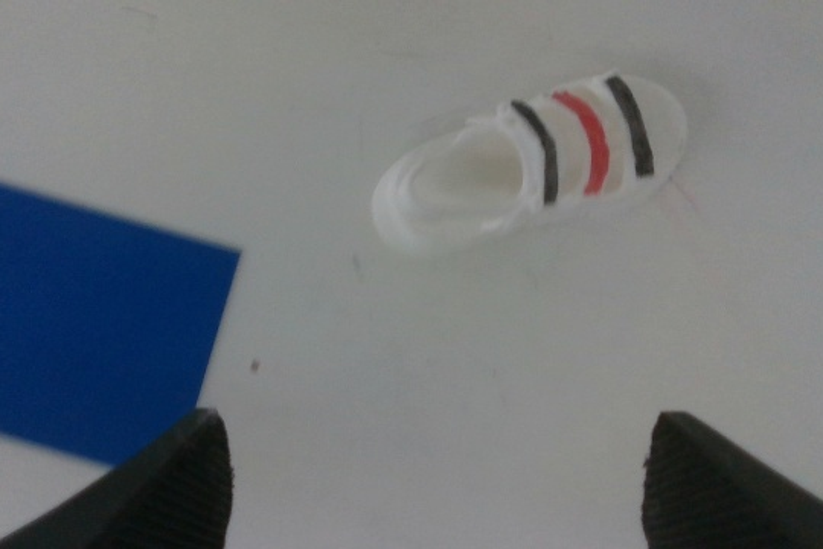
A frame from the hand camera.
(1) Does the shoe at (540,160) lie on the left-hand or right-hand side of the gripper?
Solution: Right, no doubt.
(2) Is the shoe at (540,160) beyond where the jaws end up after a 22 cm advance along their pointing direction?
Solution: No
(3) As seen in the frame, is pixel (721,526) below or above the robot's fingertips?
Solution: Pixel (721,526) appears below the robot's fingertips in the frame.
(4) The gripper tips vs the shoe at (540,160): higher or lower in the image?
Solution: In the image, the gripper tips appear lower than the shoe at (540,160).
